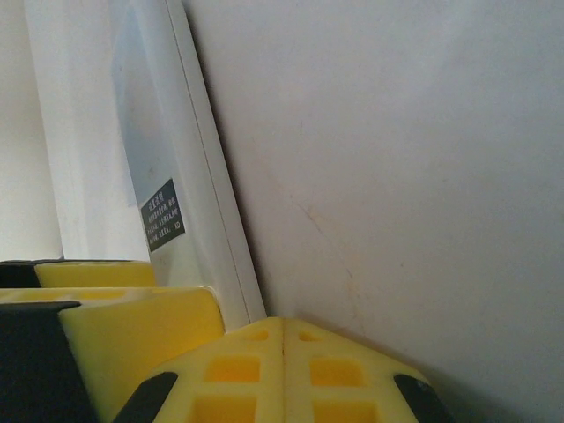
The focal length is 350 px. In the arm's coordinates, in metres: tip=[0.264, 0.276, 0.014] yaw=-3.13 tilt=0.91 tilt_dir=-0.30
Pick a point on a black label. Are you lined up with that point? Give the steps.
Black label: pixel (163, 224)
Spot straight below the gripper: (299, 328)
Offset right in the image ~ -0.046 m
Offset up in the image ~ 0.025 m
Image right, in the arm's axes = (cos(yaw), sin(yaw)) = (cos(-3.13), sin(-3.13)) = (-1.000, -0.012)
Image up, in the arm's axes = (-sin(yaw), cos(yaw)) = (0.012, -1.000)
Move = offset right * image right + offset up * image up = -0.046 * (-1.000, -0.012) + 0.025 * (0.012, -1.000) = (0.046, -0.024) m
New position = tip + move = (0.264, 0.276) + (0.046, -0.024) = (0.310, 0.252) m
Length of the move = sqrt(0.046**2 + (-0.024)**2) = 0.052 m
Lined up (within 0.02 m)? 0.052 >= 0.02, so no
